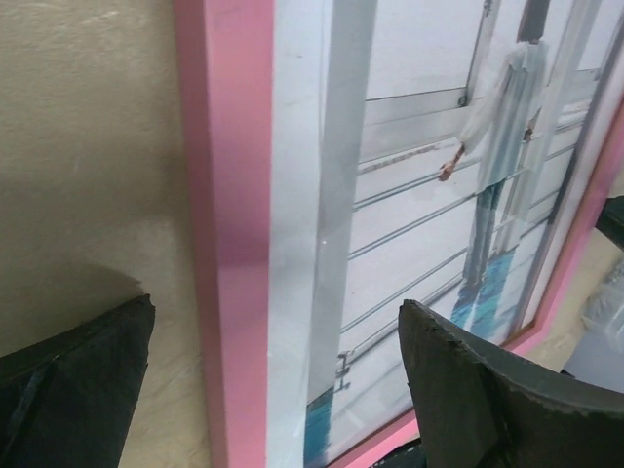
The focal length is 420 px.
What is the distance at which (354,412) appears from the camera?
0.257 meters

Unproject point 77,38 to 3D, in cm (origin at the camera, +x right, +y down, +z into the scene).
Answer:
(-5.9, -4.9, 10.3)

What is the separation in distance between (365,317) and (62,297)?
0.141 m

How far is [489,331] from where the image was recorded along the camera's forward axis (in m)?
0.340

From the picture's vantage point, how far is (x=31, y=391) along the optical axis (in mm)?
76

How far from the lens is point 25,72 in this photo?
10.0cm

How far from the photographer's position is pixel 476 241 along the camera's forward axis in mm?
261

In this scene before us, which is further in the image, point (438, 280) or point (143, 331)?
point (438, 280)

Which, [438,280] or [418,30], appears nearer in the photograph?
[418,30]

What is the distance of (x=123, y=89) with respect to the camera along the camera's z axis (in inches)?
4.51

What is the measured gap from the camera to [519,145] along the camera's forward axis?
24.4 cm

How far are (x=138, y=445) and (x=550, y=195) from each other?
0.982ft

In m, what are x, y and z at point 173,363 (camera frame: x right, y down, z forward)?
(-0.056, 0.052, 0.166)

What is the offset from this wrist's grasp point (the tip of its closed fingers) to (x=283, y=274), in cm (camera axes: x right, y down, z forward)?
(0.1, -1.0, 1.8)

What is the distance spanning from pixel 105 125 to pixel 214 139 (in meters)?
0.031

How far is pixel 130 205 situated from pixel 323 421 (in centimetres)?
17.1

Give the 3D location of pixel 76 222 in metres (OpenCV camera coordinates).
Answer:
(-0.070, -0.003, 0.121)

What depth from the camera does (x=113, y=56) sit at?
11.0cm

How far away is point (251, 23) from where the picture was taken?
0.109m

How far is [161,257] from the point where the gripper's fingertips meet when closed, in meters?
0.043

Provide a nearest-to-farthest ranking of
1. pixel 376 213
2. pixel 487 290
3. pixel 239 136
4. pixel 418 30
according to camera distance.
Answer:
pixel 239 136 < pixel 418 30 < pixel 376 213 < pixel 487 290

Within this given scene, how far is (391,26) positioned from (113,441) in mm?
158

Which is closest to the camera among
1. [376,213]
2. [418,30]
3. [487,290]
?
[418,30]

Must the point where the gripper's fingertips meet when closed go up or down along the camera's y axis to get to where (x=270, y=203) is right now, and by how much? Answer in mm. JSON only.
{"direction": "up", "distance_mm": 36}

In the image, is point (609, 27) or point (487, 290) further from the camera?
point (487, 290)

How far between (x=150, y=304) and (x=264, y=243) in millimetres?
44

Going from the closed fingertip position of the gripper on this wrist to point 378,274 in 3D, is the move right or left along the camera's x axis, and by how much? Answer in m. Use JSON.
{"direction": "right", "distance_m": 0.046}
